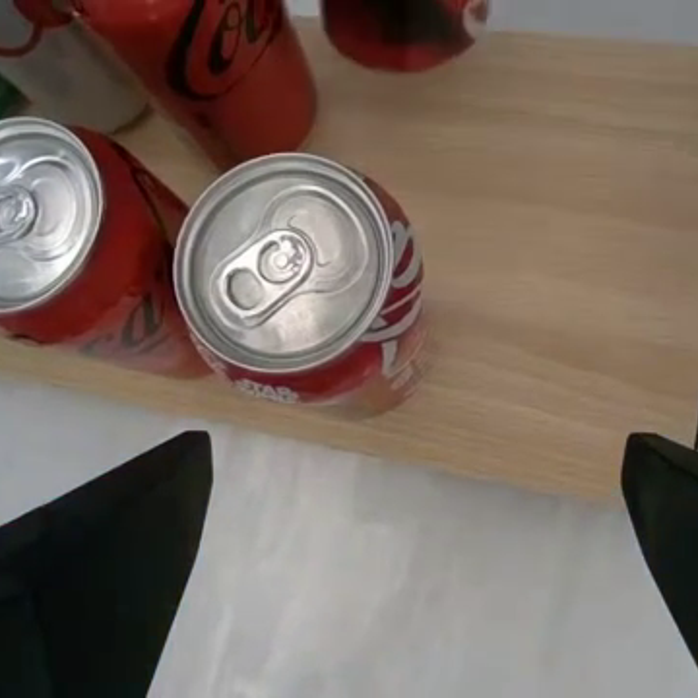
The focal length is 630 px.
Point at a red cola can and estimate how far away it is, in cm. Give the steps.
Position in the image: (53, 220)
Endpoints: (51, 343), (105, 137)
Size in the image = √((105 − 51)² + (343 − 137)²) = 213 px
Physical size ≈ 5.9 cm
Distance = focal length × physical size / size in the image = 630 × 5.9 / 213 = 17.5 cm
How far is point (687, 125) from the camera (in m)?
0.255
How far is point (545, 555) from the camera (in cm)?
28.4
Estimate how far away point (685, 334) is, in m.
0.243
